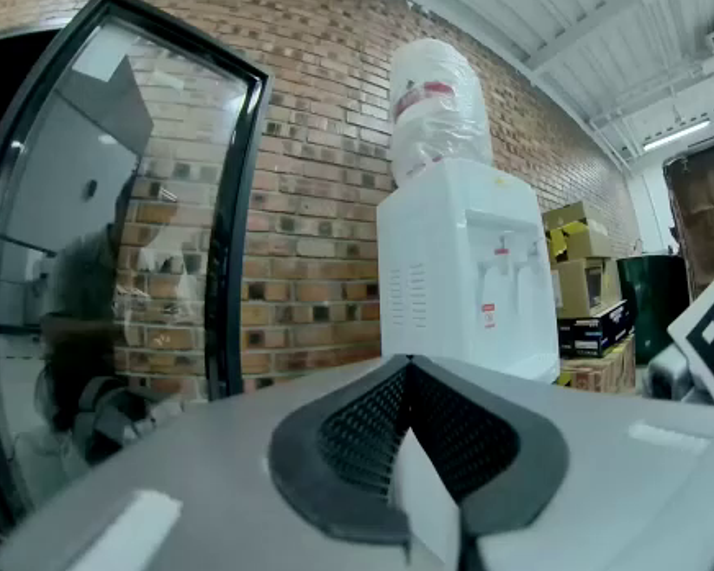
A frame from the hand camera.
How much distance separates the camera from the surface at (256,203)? The camera is 2.1 feet from the surface at (256,203).
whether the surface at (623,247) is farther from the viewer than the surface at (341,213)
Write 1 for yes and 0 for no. 1
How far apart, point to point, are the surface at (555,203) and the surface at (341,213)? Around 5.2 feet.
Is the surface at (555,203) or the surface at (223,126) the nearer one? The surface at (223,126) is closer to the camera.
